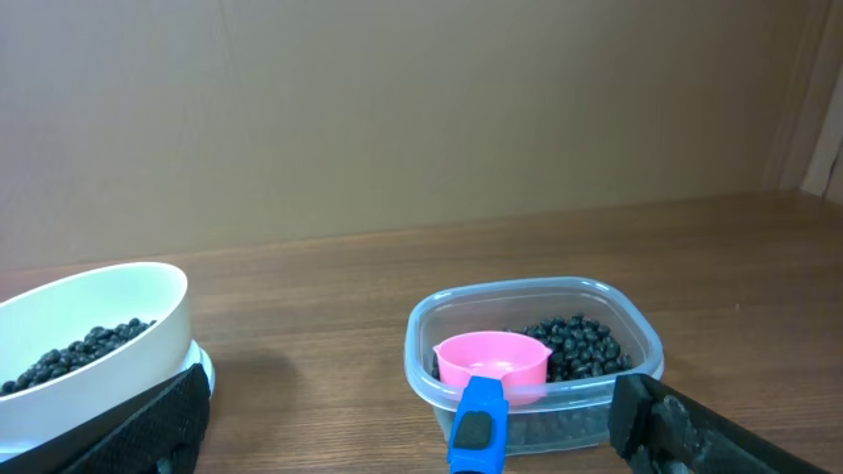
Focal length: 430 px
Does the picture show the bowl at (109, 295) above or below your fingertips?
Above.
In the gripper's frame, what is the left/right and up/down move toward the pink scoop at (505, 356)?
6.4 cm right; 14.0 cm down.
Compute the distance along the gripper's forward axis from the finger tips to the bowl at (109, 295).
Approximately 25.2 cm.
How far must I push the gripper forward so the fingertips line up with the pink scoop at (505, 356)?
Approximately 17.8 cm.
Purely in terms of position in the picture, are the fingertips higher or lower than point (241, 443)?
Higher.
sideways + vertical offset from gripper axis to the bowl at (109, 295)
28.0 cm left; 13.7 cm down.
